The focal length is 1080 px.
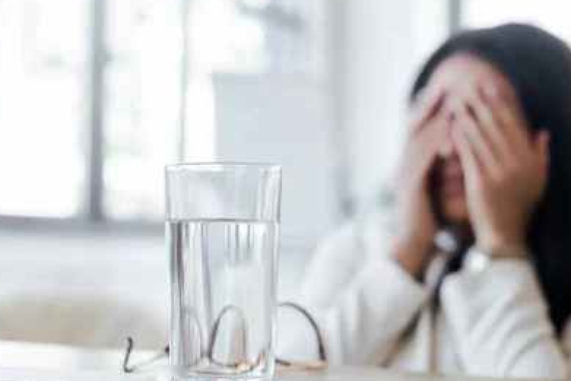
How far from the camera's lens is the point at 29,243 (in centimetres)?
273

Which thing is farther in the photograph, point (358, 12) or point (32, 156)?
point (358, 12)

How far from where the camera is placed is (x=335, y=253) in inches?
60.1

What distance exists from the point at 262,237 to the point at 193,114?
2816 millimetres

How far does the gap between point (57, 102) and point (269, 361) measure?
231 centimetres

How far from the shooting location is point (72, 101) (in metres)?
2.89

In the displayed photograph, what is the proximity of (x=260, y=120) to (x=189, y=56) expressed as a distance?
74 centimetres

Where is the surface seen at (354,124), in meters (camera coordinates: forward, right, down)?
(4.19, 0.27, -0.26)

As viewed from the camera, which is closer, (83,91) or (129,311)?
(129,311)

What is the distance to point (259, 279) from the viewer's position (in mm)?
608

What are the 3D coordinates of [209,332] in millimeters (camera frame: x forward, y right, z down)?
(610, -43, 80)

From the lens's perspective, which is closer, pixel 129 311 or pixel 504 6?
pixel 129 311

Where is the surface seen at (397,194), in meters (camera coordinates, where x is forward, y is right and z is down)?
(1.45, 0.15, 0.01)

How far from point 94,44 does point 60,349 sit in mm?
1957

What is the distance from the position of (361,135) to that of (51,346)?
312 centimetres

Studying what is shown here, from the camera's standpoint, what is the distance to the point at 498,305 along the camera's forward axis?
1247 millimetres

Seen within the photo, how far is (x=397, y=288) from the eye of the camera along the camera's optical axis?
132 centimetres

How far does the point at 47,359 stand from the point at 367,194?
10.4ft

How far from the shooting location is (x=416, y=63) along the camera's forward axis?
404 centimetres

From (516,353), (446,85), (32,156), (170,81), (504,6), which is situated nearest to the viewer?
(516,353)

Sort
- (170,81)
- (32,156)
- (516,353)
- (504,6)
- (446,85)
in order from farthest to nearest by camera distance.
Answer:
(504,6)
(170,81)
(32,156)
(446,85)
(516,353)

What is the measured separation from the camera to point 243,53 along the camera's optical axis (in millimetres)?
3775

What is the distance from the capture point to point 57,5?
2.82 meters
